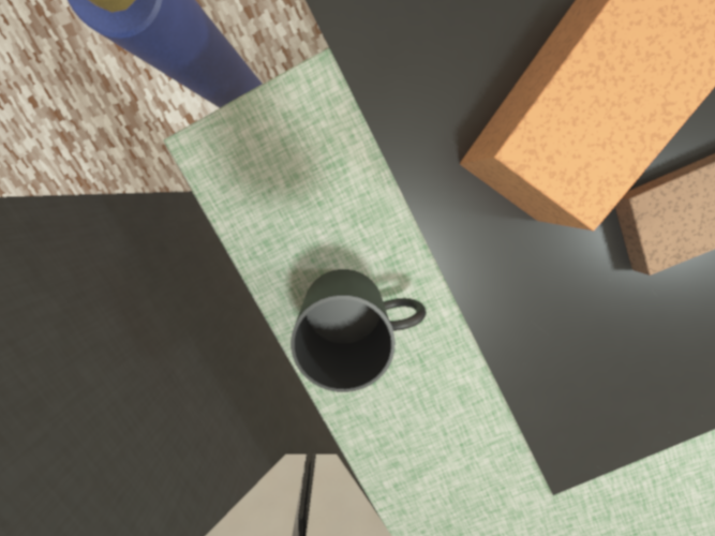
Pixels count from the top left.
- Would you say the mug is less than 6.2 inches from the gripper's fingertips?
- no
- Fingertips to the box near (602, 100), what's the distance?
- approx. 12.6 inches
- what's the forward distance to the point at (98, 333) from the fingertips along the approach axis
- approx. 9.5 inches
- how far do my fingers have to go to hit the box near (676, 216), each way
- right 13.3 inches / up 2.1 inches / forward 10.3 inches
